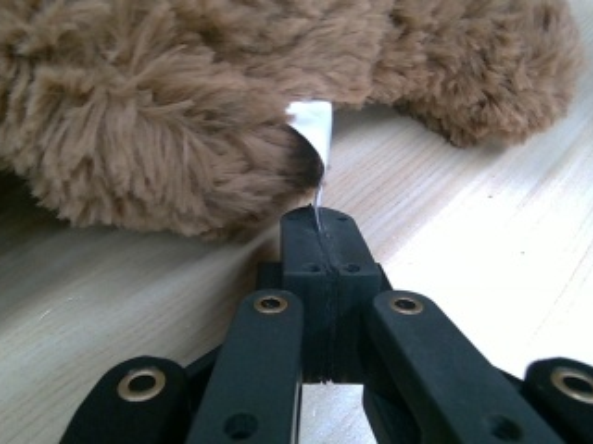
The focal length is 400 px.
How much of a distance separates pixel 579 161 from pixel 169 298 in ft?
0.632

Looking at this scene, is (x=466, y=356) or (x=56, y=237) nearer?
(x=466, y=356)

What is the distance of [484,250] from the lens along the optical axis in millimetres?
154

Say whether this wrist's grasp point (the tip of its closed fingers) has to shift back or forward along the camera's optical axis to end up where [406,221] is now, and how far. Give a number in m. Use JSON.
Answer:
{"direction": "forward", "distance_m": 0.040}

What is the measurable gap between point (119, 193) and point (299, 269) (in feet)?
0.180

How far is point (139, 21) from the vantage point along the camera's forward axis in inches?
3.67

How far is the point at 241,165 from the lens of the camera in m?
0.118

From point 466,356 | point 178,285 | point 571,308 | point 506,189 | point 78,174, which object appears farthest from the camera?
point 506,189

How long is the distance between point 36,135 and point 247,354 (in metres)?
0.077

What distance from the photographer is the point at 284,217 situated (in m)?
0.111

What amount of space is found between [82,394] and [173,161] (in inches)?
2.56

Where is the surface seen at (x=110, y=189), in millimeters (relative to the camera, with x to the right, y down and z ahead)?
(-49, -9, 104)

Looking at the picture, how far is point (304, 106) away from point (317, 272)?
0.059m

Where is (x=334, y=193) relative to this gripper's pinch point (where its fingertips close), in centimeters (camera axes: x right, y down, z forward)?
(1.0, -1.8, 4.0)

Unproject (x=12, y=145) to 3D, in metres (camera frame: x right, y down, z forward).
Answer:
(-0.068, -0.018, 0.093)

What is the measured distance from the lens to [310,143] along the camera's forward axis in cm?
12.2

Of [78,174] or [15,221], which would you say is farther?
[15,221]

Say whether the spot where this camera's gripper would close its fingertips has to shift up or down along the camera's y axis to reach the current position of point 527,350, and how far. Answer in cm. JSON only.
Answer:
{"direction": "down", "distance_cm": 3.5}

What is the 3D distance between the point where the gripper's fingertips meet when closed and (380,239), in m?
0.042

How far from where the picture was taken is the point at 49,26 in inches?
3.39

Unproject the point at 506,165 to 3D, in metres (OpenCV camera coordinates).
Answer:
(0.093, -0.025, 0.182)

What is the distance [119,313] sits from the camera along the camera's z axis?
11.4cm

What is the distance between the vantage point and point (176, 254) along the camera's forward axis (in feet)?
0.423

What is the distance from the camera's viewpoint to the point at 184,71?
0.101 meters

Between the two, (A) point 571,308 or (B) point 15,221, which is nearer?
(B) point 15,221

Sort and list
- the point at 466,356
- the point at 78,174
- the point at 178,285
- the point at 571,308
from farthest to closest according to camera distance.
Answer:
the point at 571,308, the point at 178,285, the point at 78,174, the point at 466,356
